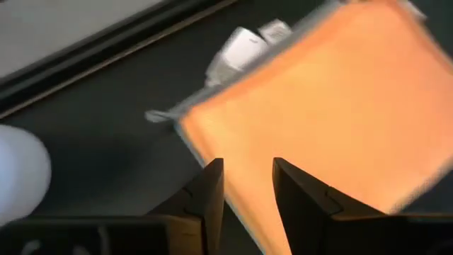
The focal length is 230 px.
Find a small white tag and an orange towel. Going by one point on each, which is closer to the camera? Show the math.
Small white tag: at (276, 31), depth ~ 22.9 cm
Orange towel: at (342, 109), depth ~ 17.6 cm
Comparison: 17.6 < 22.9
Closer to the camera: orange towel
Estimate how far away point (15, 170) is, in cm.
17.1
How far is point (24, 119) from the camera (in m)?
0.21
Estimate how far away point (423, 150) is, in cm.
17.0
